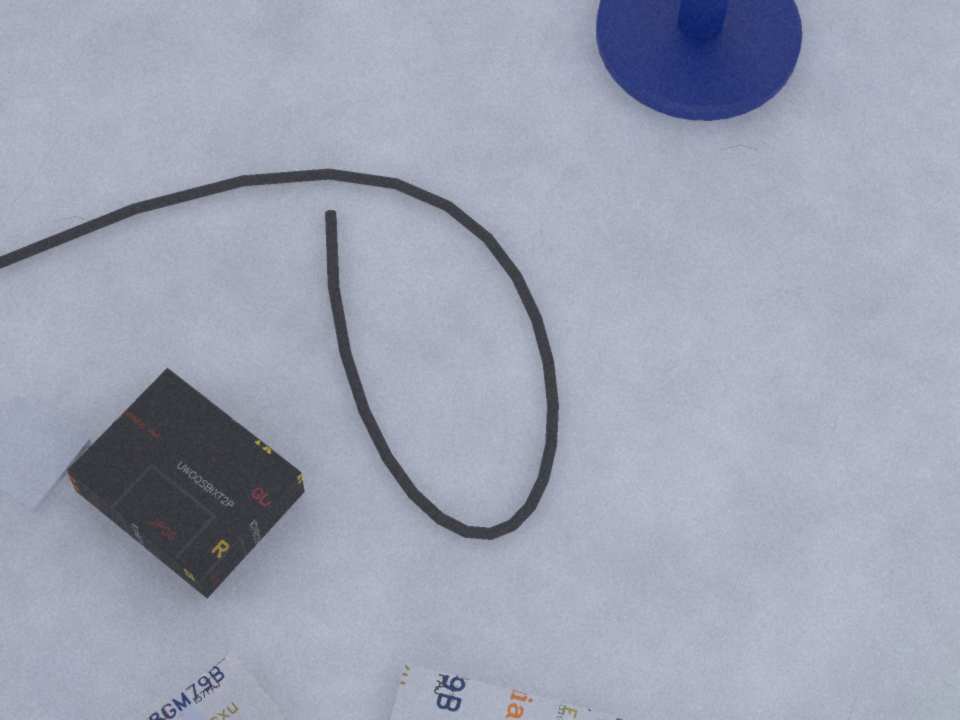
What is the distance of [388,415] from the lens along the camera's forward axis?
0.981 metres

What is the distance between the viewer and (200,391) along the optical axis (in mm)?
985

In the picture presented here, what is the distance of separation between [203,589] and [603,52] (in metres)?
0.394

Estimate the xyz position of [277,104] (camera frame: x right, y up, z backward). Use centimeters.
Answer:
(-11.8, 14.9, -106.4)

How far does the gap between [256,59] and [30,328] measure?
0.212 m

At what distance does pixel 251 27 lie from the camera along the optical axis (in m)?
1.087

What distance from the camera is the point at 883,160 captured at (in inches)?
41.58

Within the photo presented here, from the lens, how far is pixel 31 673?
3.009 ft

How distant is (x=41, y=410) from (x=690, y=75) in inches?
16.32

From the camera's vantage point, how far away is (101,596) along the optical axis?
3.067 feet

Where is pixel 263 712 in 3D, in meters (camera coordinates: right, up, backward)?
(-0.104, -0.170, -0.880)

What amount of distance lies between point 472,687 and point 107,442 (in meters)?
0.226

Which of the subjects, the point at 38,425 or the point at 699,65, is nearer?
the point at 38,425

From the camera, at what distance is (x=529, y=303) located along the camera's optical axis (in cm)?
100.5

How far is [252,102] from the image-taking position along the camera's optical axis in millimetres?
1064

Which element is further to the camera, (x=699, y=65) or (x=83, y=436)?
(x=699, y=65)

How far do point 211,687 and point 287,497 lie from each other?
0.359ft

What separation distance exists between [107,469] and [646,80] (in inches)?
15.05

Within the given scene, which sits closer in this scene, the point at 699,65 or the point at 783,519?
the point at 783,519

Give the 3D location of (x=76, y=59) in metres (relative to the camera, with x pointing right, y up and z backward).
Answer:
(-0.238, 0.177, -1.075)

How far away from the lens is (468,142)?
105.6 cm
